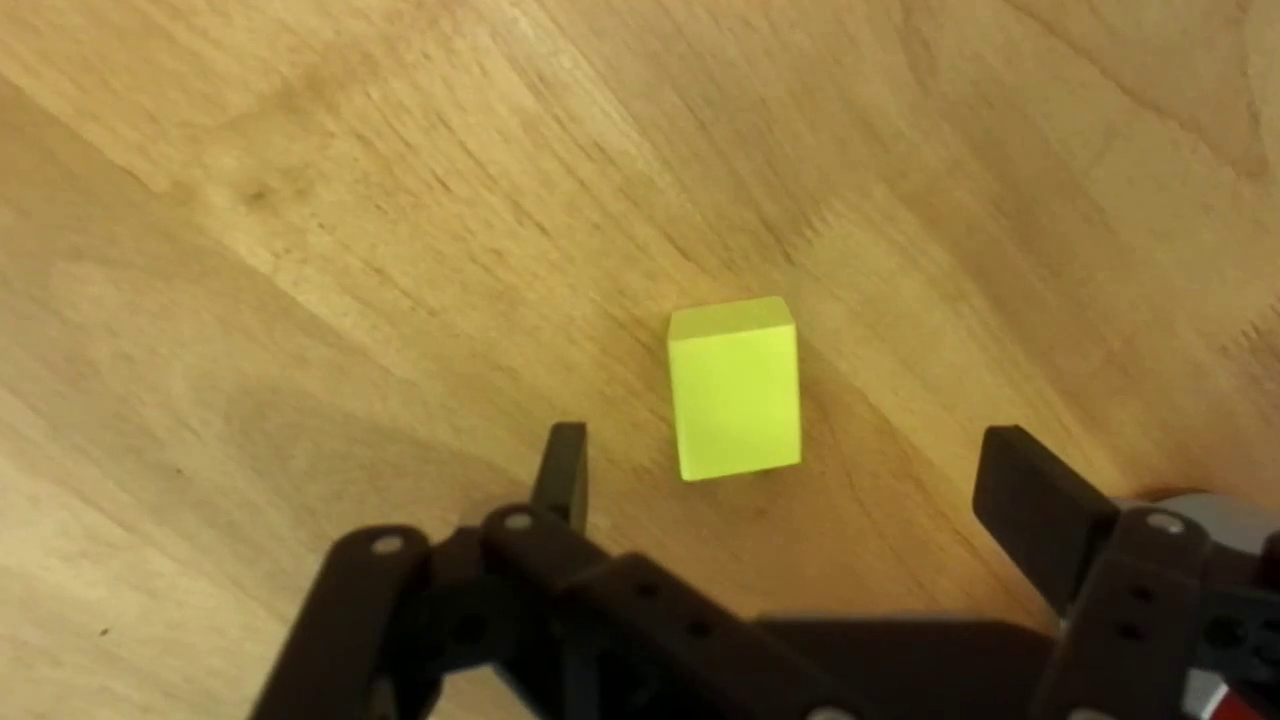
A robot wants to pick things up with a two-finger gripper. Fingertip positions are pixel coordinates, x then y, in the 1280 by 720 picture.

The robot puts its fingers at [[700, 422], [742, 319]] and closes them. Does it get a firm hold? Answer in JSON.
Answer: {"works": false, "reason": "too_narrow"}

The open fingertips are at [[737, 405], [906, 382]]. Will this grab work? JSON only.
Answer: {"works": false, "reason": "finger_hits_object"}

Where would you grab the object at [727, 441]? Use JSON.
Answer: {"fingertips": [[615, 385], [811, 362]]}

